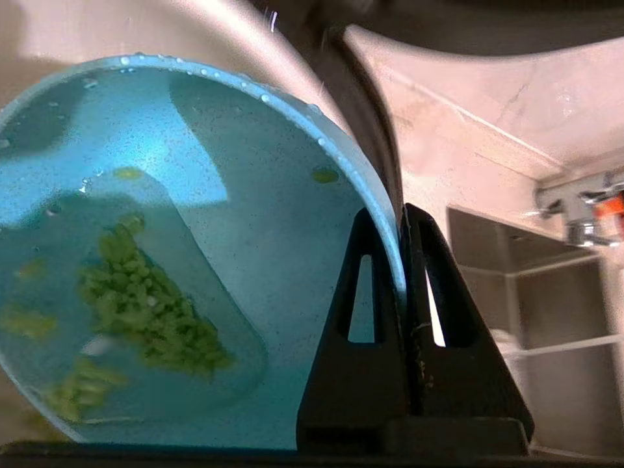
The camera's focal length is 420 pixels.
I want to know how far the teal bowl at (151, 195) is from the camera. Measure in centimeters. Round it.
=> 16
please estimate depth for point (303, 205)
Measure in centimeters. Round it.
=> 15
How far does point (250, 339) lie from the point of view of this shot in centimeters? Round it.
=> 17
Find the depth of point (175, 170). Measure in centimeters. Round it.
=> 16
Could you estimate how far point (242, 226) is from the camera in centimeters? Round it.
=> 16
Report the depth value at point (175, 216). Measure in centimeters. Round it.
=> 16
